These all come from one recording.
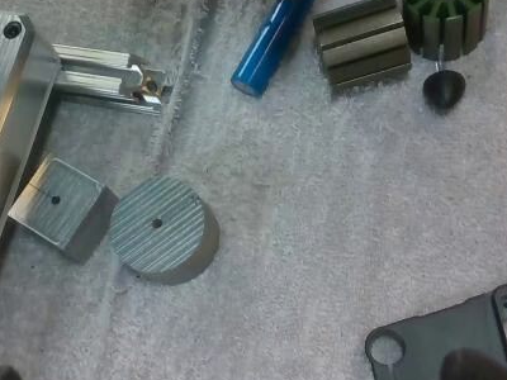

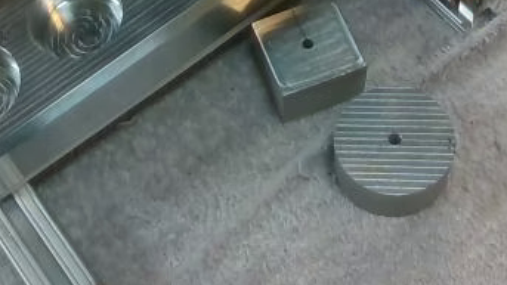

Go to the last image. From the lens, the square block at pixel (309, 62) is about 391 mm away.
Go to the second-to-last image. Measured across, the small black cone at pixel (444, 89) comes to 21 mm.
